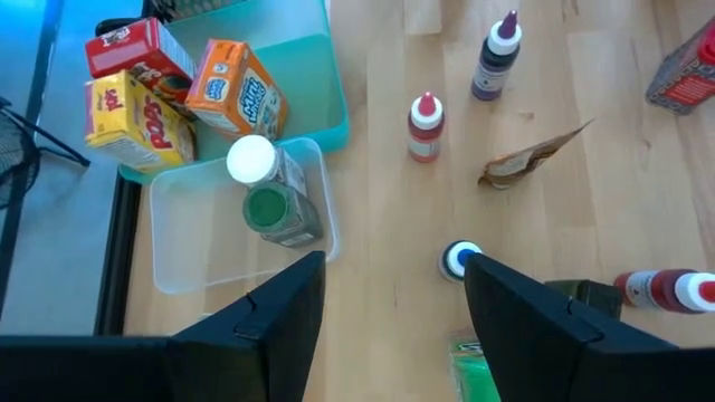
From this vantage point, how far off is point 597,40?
Estimated at 16 in.

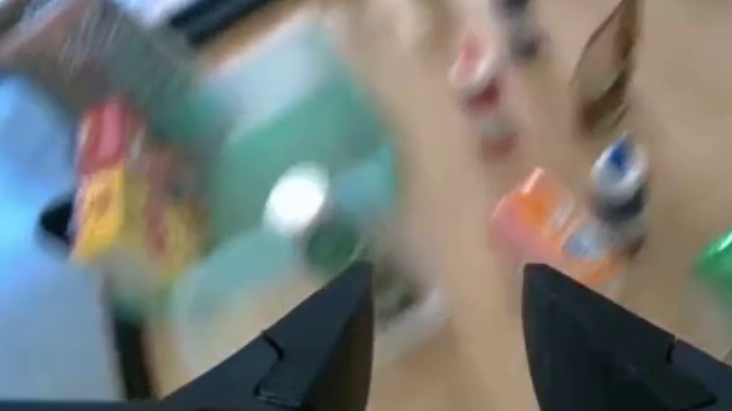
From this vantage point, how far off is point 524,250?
Estimated at 12 in.

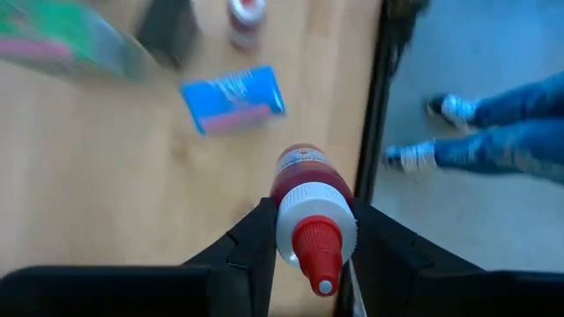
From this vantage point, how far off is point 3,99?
Estimated at 12 in.

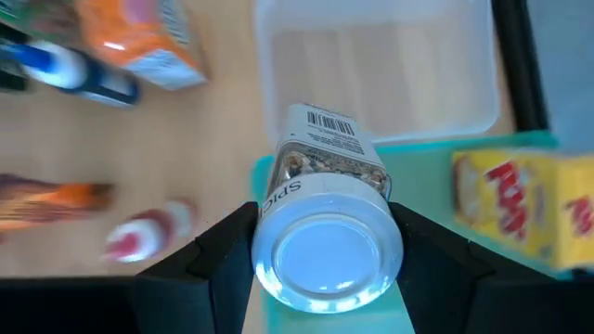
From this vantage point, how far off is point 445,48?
Estimated at 12 in.

